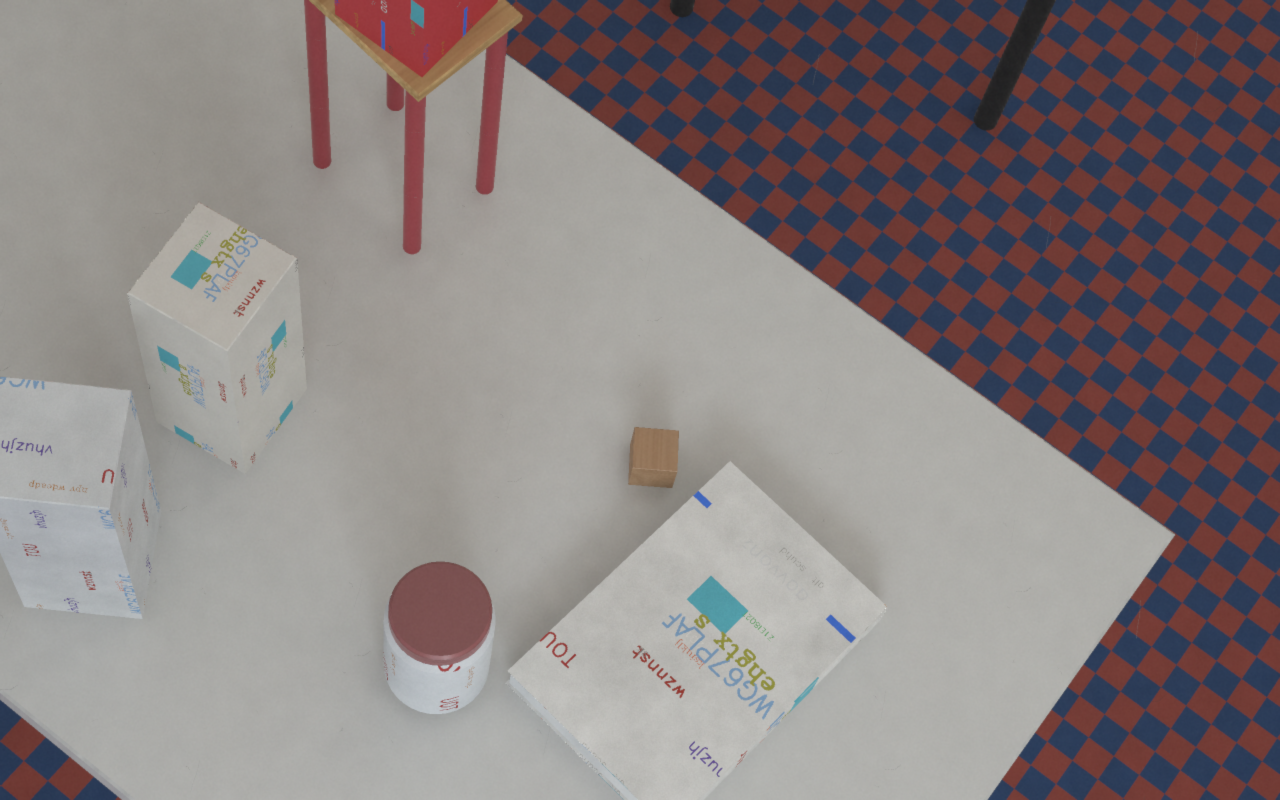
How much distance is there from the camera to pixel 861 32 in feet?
8.749

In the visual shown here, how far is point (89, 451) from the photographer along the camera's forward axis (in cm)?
126.5

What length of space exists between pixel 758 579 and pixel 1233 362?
1245mm

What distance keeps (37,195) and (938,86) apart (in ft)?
4.468

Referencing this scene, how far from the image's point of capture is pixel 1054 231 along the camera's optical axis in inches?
101.70

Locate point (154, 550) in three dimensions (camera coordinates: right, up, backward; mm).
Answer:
(-311, -96, -1446)

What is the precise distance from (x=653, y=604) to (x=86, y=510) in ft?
1.220

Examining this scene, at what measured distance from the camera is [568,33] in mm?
2624

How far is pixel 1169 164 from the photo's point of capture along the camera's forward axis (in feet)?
8.649

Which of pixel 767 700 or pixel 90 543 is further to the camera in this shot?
pixel 767 700

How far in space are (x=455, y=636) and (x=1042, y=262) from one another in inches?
54.80

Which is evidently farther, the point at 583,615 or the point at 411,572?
the point at 583,615

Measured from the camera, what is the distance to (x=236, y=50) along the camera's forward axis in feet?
5.263

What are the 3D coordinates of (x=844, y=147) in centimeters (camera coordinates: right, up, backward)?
(23.6, 29.1, -260.0)

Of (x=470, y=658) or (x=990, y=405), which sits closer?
(x=470, y=658)

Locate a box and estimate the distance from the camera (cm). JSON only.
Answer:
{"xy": [221, 336], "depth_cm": 130.5}

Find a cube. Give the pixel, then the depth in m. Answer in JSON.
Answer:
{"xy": [653, 457], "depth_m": 1.477}

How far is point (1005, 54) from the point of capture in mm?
2500

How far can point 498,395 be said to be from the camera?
151.6 cm
